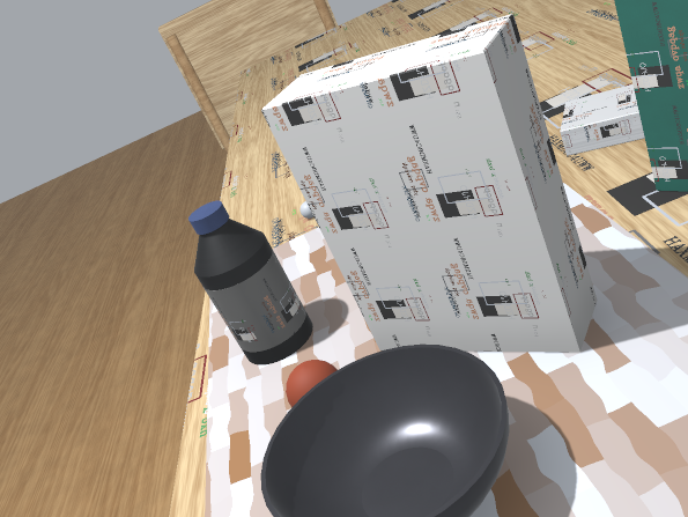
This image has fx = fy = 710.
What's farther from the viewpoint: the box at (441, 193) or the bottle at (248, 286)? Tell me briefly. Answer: The bottle, I'd say.
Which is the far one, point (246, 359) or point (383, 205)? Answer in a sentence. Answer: Point (246, 359) lies farther out.
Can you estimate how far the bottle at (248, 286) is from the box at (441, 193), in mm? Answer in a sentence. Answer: I get 200 mm.
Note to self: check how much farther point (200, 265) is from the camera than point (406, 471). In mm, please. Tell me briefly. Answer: Just about 140 mm.
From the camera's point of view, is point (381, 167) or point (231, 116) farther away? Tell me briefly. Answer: Looks like point (231, 116).
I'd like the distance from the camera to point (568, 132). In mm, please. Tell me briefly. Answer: Close to 694 mm.
